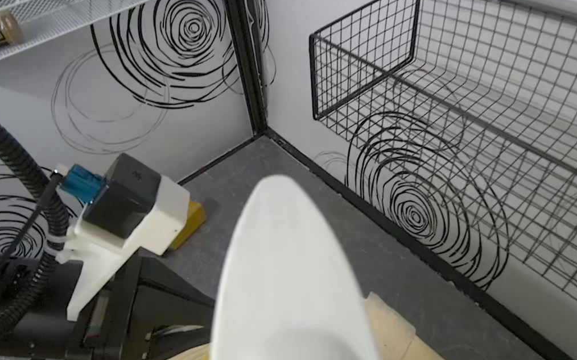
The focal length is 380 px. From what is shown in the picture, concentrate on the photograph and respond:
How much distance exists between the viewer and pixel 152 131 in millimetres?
771

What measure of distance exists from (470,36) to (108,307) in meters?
0.398

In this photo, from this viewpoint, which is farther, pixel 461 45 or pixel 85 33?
pixel 85 33

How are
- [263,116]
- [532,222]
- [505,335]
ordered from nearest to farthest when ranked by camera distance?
1. [532,222]
2. [505,335]
3. [263,116]

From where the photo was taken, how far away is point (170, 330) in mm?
281

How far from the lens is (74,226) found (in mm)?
206

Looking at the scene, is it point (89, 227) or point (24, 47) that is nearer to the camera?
point (89, 227)

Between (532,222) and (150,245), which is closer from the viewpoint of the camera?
(150,245)

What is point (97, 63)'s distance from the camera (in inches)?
25.61

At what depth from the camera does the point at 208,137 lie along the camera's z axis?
85.7 cm

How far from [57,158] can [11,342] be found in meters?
0.533

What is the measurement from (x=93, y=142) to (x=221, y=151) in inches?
10.75

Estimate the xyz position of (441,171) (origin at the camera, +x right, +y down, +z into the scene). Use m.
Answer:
(0.227, -0.012, 0.558)

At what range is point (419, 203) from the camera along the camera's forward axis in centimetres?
62.5

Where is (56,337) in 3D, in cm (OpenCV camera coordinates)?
(-13.7, 8.6, 23.0)

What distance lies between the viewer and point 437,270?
616 millimetres

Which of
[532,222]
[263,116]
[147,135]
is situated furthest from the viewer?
[263,116]

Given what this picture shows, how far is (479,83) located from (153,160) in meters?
0.629

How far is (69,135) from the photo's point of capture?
677 mm

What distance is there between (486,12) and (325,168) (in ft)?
1.534

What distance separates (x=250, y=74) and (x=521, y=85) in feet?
1.855

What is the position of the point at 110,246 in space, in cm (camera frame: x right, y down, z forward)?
(-9.6, 3.3, 21.0)

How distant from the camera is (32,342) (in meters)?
0.230
